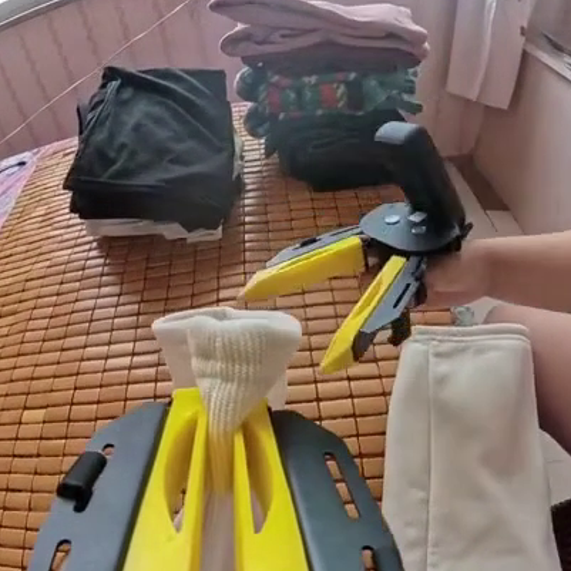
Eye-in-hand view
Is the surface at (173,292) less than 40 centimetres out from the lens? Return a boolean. False
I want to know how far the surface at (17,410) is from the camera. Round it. Roughly 47 centimetres
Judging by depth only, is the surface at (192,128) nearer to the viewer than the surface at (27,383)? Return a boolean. False
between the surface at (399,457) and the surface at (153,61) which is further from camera The surface at (153,61)
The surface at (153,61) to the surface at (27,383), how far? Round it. Roughly 142 centimetres
